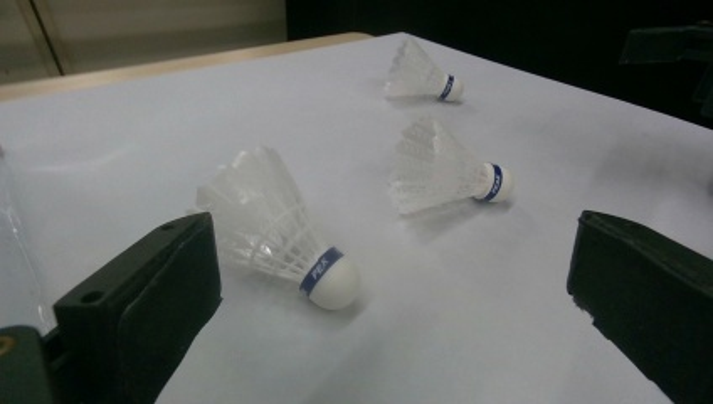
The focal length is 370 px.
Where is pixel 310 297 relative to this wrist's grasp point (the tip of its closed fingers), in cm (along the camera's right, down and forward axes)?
(-3.1, 3.6, 5.5)

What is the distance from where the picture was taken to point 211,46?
136.4cm

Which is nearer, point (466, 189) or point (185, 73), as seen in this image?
point (466, 189)

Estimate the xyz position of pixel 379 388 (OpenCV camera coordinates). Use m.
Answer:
(0.009, 0.076, 0.150)

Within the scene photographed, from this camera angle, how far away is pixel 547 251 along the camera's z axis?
223 mm

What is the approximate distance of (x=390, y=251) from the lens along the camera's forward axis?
21.2 cm

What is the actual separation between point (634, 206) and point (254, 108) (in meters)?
0.325

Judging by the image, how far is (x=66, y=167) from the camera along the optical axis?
24.6 cm

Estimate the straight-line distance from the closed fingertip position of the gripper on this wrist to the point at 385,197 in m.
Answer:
0.139

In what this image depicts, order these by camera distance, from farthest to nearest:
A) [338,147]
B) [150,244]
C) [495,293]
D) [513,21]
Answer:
[513,21], [338,147], [495,293], [150,244]

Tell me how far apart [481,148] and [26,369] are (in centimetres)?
31.9

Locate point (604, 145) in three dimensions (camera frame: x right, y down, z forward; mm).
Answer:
(233, -54, 341)

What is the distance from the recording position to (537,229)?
0.784 ft

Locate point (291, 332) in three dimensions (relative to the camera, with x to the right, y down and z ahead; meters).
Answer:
(-0.030, 0.059, 0.166)

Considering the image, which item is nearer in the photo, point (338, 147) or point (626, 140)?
point (338, 147)

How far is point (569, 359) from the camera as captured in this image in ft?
0.551

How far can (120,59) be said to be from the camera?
1272 millimetres

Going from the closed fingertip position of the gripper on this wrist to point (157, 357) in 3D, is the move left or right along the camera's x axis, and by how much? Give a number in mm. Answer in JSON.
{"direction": "left", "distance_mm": 44}

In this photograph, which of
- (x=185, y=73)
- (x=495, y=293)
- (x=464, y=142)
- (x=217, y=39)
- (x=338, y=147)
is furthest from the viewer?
(x=217, y=39)

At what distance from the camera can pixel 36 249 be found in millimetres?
189

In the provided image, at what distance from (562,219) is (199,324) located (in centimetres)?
24.7

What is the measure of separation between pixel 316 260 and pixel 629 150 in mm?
329

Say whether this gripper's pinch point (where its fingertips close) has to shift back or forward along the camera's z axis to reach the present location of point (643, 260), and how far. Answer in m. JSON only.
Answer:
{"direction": "back", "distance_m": 0.042}

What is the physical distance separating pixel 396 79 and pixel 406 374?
12.01 inches

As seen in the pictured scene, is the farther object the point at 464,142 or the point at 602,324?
the point at 464,142

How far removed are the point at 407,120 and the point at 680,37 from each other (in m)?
0.207

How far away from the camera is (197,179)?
25.0 cm
